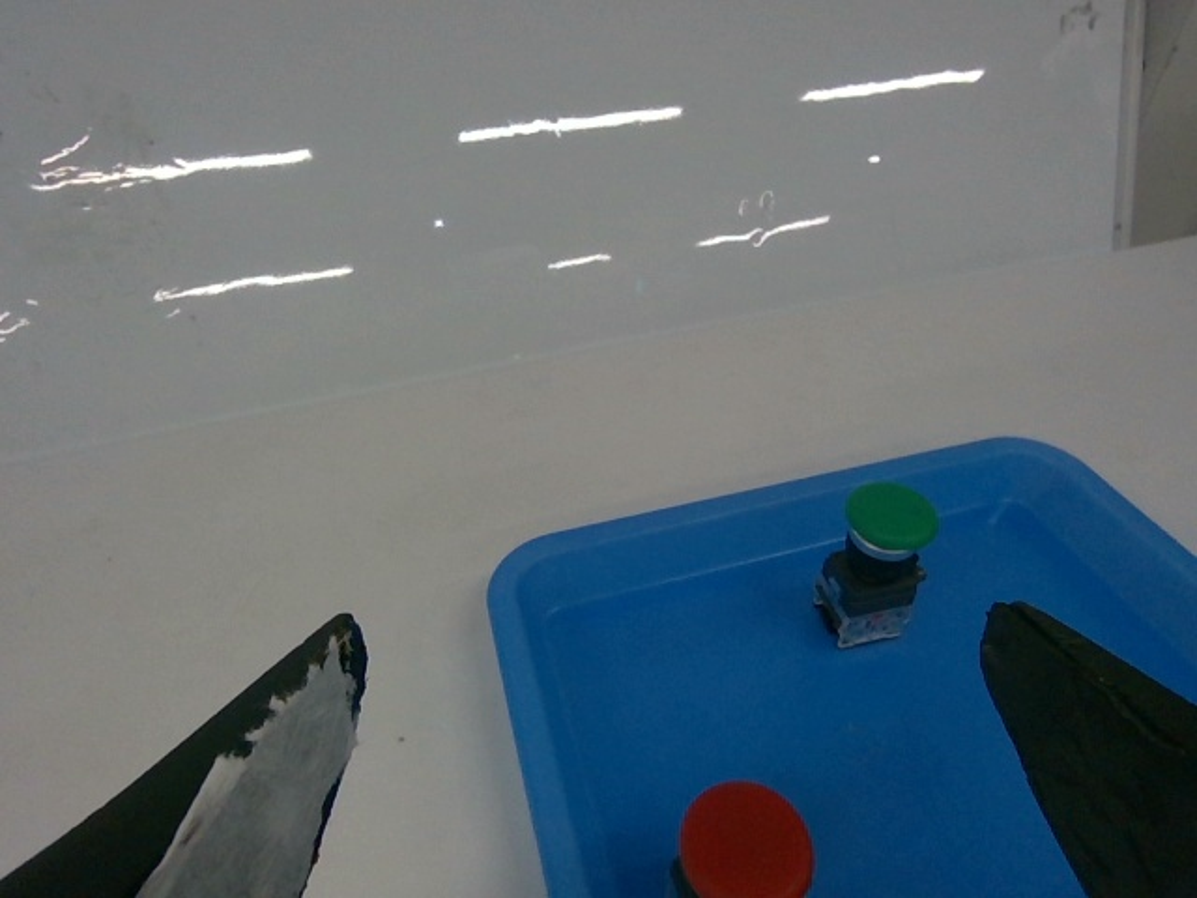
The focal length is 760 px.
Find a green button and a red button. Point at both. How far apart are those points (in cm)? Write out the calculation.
Green button: pixel (891, 515), depth ~ 31.1 cm
Red button: pixel (745, 840), depth ~ 21.3 cm
Gap across the image ~ 11.4 cm
Depth gap = 31.1 - 21.3 = 9.8 cm
Straight-line distance = sqrt(gap across the image**2 + depth gap**2) = sqrt(11.4**2 + 9.8**2) = 15.0 cm
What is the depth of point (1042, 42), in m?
0.619
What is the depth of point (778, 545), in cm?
39.2
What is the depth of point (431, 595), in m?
0.381
